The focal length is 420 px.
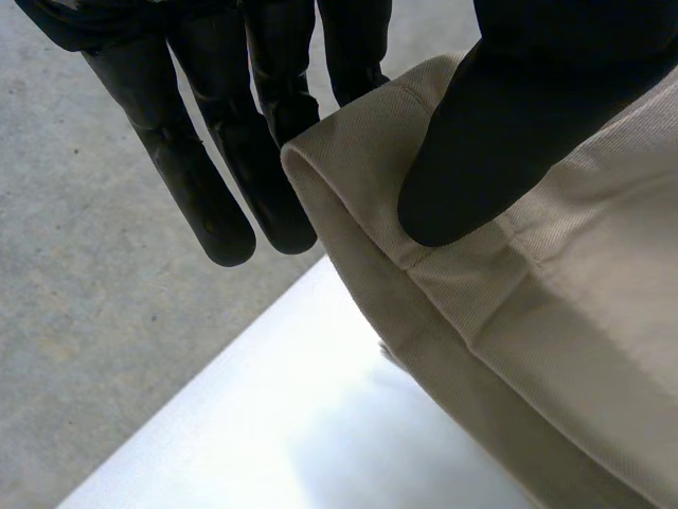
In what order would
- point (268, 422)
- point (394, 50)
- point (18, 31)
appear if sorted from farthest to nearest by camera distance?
point (394, 50)
point (18, 31)
point (268, 422)

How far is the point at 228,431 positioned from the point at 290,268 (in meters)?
0.279

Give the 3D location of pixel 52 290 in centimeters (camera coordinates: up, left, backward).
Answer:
(-3.9, 34.9, -50.0)

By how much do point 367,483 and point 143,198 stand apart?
44.7 centimetres

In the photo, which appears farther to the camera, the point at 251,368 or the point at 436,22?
the point at 436,22

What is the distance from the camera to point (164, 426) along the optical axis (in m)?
0.514

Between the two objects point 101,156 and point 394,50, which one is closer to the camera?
point 101,156

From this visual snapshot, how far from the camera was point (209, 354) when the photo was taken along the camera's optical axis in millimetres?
593

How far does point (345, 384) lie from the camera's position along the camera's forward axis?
0.360 meters

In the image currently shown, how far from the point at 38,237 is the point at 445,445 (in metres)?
0.505

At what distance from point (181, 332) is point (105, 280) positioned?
0.119 m

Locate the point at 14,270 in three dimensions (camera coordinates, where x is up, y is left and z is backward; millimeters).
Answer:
(-15, 381, -482)

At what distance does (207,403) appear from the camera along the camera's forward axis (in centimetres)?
49.3

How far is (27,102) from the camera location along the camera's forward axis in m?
0.476

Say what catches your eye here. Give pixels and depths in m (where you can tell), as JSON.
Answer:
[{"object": "table", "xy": [297, 423], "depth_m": 0.358}, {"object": "shorts", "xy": [551, 318]}]

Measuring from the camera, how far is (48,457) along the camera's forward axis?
1.674 feet

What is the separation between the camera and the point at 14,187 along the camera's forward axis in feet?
1.563

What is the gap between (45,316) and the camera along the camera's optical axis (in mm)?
498
